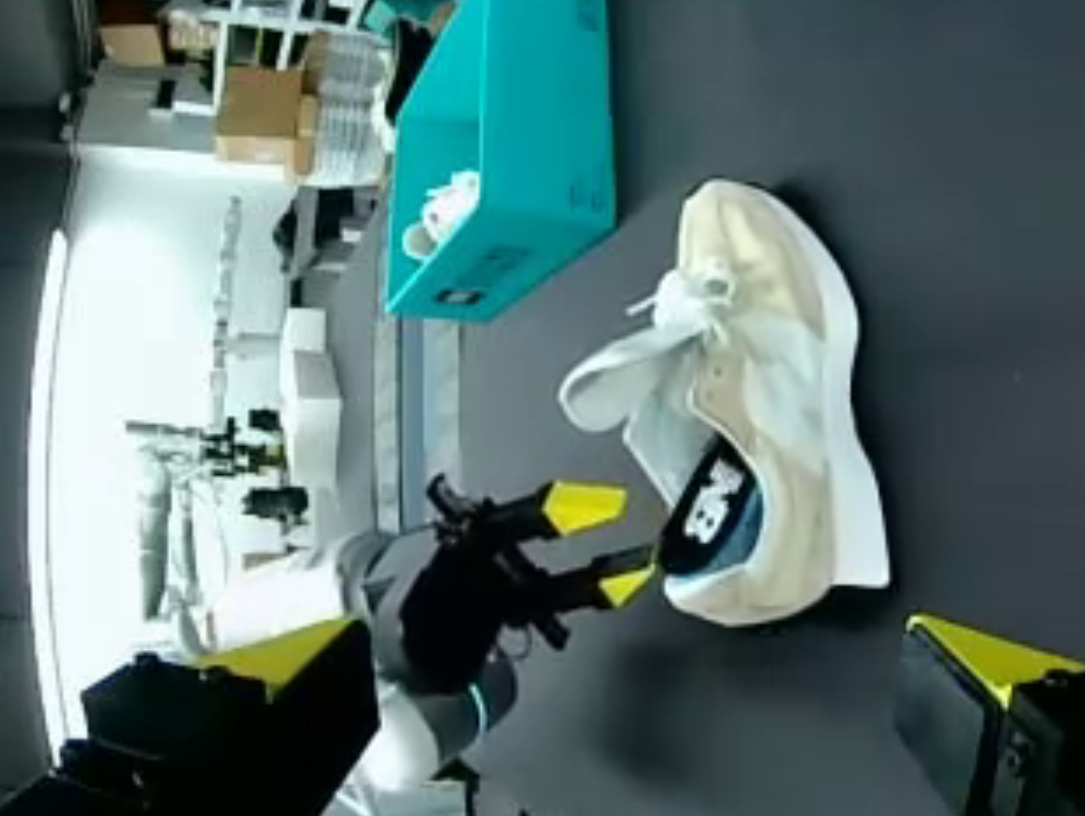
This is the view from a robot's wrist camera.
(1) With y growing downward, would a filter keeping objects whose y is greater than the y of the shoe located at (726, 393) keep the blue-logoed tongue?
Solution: Yes.
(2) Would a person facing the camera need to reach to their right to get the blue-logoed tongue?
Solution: No.
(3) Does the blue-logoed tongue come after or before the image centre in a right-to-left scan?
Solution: Before.
